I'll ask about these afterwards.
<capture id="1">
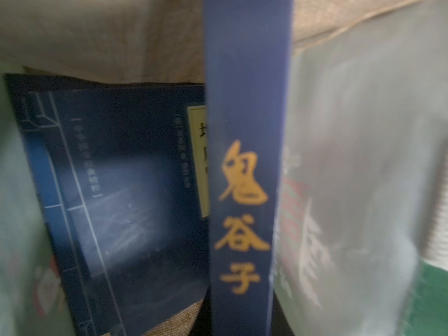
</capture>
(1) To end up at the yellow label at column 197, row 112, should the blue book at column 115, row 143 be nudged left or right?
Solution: right
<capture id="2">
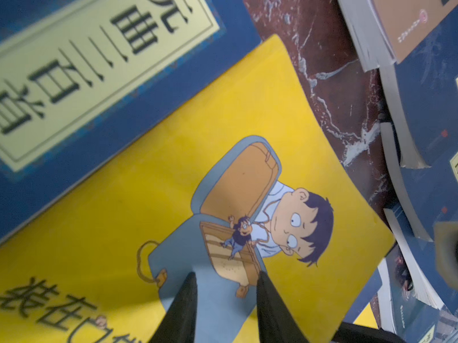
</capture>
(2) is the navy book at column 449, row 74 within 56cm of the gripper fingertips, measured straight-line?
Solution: yes
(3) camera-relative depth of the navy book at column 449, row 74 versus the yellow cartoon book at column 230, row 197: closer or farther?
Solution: farther
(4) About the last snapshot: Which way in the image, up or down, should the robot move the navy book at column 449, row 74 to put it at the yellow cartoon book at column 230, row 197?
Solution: down
